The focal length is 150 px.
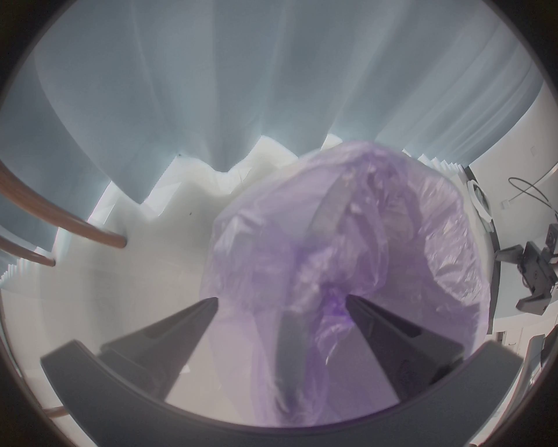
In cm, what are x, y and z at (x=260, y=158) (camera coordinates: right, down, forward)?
(-4.6, -16.5, 36.2)

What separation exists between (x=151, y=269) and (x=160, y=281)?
3.0cm

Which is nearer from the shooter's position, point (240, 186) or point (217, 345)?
point (217, 345)

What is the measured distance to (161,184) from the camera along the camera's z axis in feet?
0.928

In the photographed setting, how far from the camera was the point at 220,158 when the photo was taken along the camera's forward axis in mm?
253

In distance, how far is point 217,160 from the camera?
25.6 centimetres

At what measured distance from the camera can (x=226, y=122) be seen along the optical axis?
0.198m

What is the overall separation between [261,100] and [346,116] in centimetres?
24.3

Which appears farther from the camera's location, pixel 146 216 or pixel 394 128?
pixel 394 128

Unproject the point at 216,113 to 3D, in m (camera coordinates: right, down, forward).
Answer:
(-0.086, -0.152, 0.171)

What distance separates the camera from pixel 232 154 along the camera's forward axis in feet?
0.881

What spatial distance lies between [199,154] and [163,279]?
246 mm

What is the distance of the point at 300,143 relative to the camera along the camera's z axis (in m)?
0.304

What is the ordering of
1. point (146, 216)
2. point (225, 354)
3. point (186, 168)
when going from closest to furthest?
point (225, 354)
point (146, 216)
point (186, 168)

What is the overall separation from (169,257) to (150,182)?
15.8 cm

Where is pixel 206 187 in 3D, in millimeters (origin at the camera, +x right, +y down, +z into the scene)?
(-158, -79, 308)

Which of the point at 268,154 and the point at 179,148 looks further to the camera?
the point at 268,154

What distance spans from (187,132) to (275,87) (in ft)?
0.594

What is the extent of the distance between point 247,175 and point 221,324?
1.010 ft

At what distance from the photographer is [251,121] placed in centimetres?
24.9

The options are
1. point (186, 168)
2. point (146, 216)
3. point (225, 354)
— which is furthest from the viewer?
point (186, 168)

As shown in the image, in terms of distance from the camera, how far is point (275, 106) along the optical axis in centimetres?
25.8

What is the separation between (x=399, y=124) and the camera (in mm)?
343
